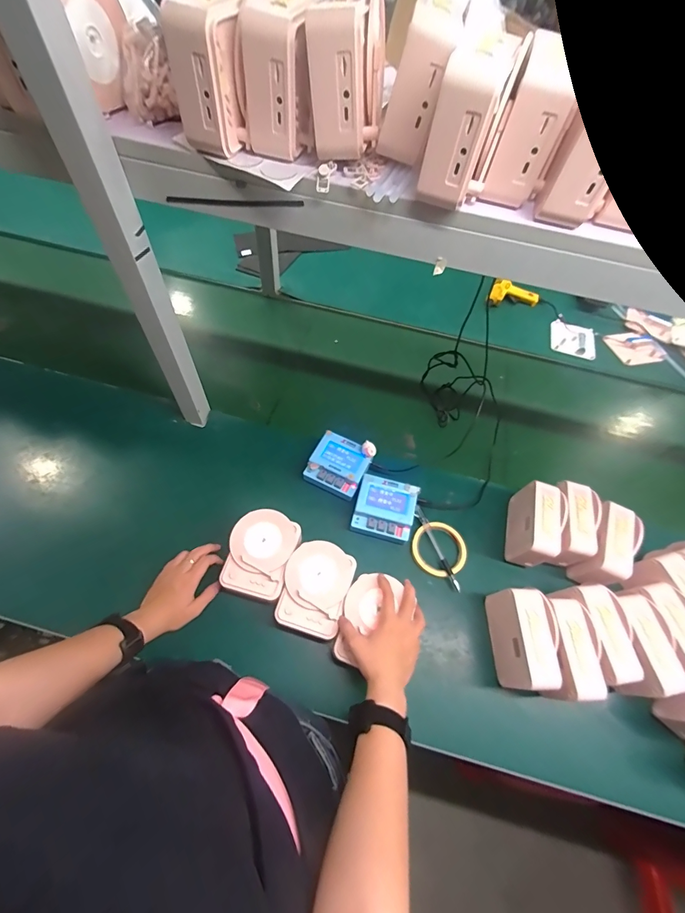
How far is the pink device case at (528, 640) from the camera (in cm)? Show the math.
Opposite edges: (513, 588), (531, 691)
Real size parallel to the image plane ≈ 15.5 cm
Size in the image = √((531 - 513)² + (691 - 588)²) = 105 px
Focal length ≈ 360 px
Distance from the camera = focal length × real size / size in the image = 360 × 15.5 / 105 = 53.1 cm
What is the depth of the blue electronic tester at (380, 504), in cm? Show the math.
Opposite edges: (355, 501), (414, 516)
Real size parallel to the image plane ≈ 10.8 cm
Size in the image = √((414 - 355)² + (516 - 501)²) = 61 px
Distance from the camera = focal length × real size / size in the image = 360 × 10.8 / 61 = 63.7 cm
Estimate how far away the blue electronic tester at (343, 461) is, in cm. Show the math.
Opposite edges: (368, 442), (340, 497)
Real size parallel to the image plane ≈ 11.6 cm
Size in the image = √((368 - 340)² + (497 - 442)²) = 62 px
Distance from the camera = focal length × real size / size in the image = 360 × 11.6 / 62 = 67.4 cm
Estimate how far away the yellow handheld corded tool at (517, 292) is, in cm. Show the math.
Opposite edges: (488, 295), (540, 297)
Real size parallel to the image plane ≈ 14.2 cm
Size in the image = √((540 - 488)² + (297 - 295)²) = 52 px
Distance from the camera = focal length × real size / size in the image = 360 × 14.2 / 52 = 98.3 cm
